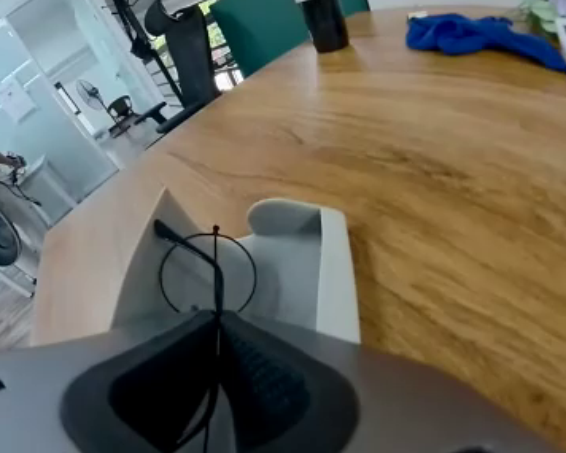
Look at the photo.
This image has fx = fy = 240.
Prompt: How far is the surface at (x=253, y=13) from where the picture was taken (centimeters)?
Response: 71.3

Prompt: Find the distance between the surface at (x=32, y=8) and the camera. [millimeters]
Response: 936

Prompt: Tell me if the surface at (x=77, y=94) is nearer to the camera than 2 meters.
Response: No

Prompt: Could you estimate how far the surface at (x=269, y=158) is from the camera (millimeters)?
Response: 227

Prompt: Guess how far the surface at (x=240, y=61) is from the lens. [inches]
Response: 37.2

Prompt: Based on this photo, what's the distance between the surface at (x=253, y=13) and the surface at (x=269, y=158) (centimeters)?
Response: 89.3

